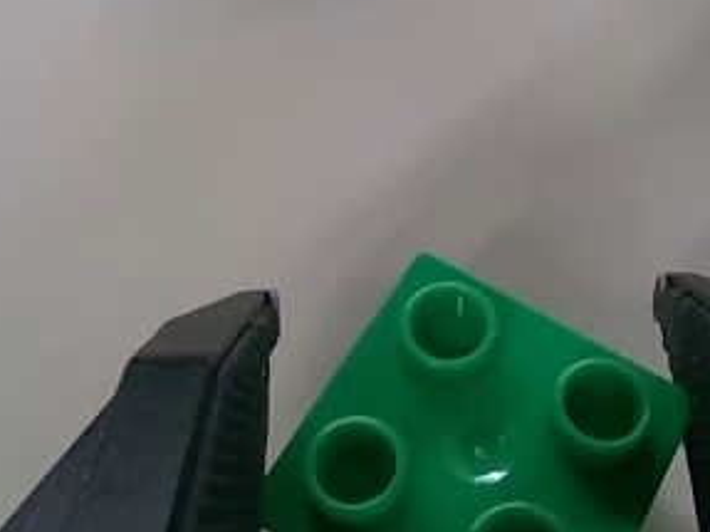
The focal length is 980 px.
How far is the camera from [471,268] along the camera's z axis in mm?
119

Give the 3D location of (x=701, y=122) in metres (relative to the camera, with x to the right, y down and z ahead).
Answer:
(0.049, -0.020, 0.135)

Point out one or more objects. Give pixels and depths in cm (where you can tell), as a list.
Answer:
- green block (478, 486): 8.9 cm
- table (139, 16)

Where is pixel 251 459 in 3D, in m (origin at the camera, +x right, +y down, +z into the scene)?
(-0.009, 0.017, 0.087)

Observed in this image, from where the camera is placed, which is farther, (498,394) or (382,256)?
(382,256)

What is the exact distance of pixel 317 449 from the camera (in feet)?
0.29

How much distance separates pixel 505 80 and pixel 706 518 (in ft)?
0.24

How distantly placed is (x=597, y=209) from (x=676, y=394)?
0.04 metres

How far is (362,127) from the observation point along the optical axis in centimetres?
14.0

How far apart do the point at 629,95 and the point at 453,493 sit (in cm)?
7.4

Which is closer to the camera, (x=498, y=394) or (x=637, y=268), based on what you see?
(x=498, y=394)

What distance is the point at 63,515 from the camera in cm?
6.6

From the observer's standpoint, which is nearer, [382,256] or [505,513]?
[505,513]

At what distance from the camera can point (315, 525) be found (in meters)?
0.09

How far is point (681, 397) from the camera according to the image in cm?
9.2

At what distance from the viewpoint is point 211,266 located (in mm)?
126

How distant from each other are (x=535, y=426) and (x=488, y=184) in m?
0.05

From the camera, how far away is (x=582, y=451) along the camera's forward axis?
0.285 ft
